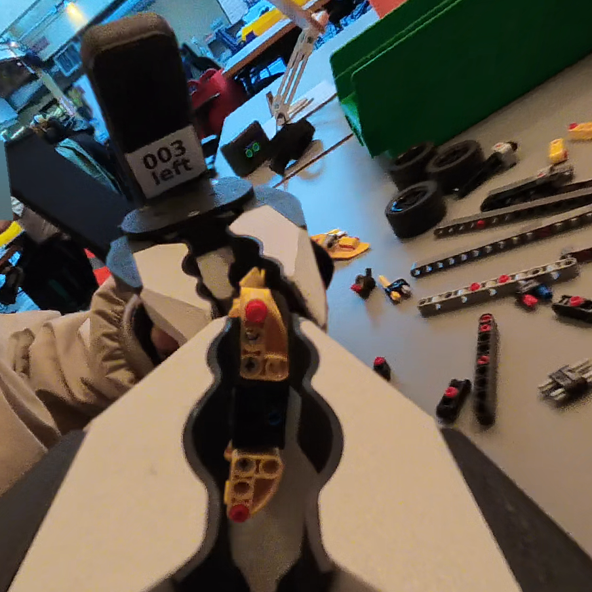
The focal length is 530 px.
The front-to-back separation from the surface at x=589, y=383 back to the surface at x=39, y=400 is 0.157 m.
Measured from the camera, the farther of the surface at x=139, y=423 and the surface at x=488, y=331 is the surface at x=488, y=331.
The actual distance between the surface at x=139, y=423 and the surface at x=174, y=497 is close to 0.021 m.
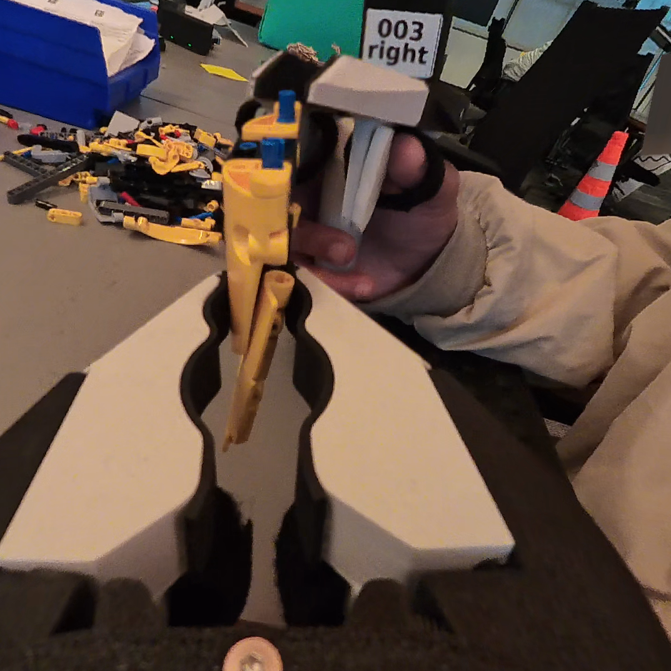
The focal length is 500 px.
The front-to-back separation from the surface at x=248, y=274 back to the surface at x=69, y=323 is 0.159 m.
Measured from the camera, the farther of the surface at x=523, y=112 and the surface at x=271, y=386 is the surface at x=523, y=112.
The actual distance between the surface at x=537, y=86 and the surface at x=334, y=169 is close to 1.325 m.
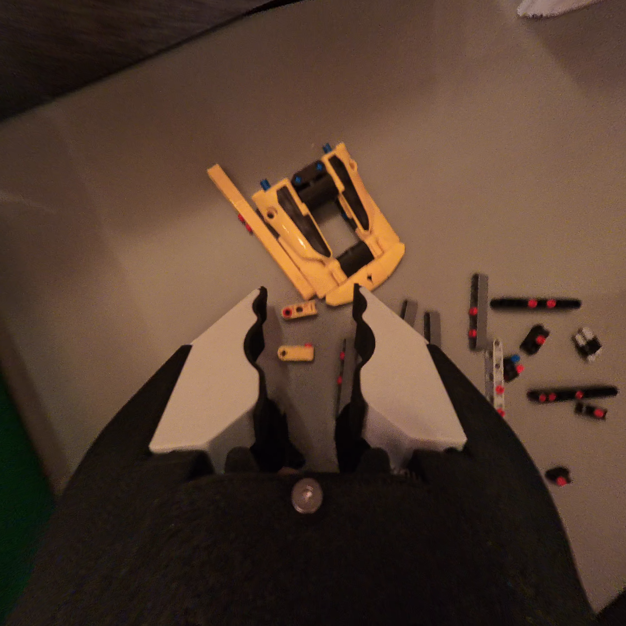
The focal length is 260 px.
Measured from the camera, the farther of the surface at x=260, y=56 and the surface at x=41, y=537 is the surface at x=260, y=56.
The actual distance between the surface at x=198, y=550 and the surface at x=260, y=56 is close to 0.256 m.
